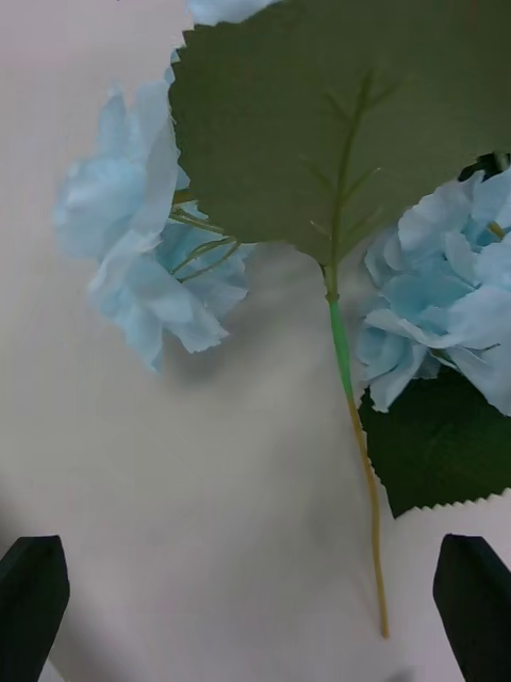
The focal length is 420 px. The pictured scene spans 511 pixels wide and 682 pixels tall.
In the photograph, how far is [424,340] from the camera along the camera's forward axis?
0.568 feet

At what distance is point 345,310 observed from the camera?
0.221 meters

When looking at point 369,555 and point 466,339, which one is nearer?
point 466,339

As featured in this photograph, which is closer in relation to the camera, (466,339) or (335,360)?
(466,339)

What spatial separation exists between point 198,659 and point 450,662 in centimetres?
14.1

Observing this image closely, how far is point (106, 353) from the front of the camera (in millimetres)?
189

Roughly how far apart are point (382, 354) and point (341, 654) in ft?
0.507

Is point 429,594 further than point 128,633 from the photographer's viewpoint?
Yes

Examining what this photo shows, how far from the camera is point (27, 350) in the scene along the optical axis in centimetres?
18.1

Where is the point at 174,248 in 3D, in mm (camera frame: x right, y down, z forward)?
(-36, -42, 192)

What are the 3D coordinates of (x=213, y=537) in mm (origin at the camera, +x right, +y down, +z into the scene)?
(-19, 93, 197)

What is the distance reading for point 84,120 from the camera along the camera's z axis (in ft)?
0.631

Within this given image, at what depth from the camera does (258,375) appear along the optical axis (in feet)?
0.679

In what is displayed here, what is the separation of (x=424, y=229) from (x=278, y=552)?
0.169m

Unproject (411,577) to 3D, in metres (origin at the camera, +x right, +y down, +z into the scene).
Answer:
(0.085, 0.127, 0.222)

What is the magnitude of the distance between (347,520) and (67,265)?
7.29 inches

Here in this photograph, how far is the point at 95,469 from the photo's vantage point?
0.185 meters

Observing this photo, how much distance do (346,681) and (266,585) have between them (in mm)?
68

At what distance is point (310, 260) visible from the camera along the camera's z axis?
218 mm

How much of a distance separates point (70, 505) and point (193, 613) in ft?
0.250

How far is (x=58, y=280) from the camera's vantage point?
0.186 metres
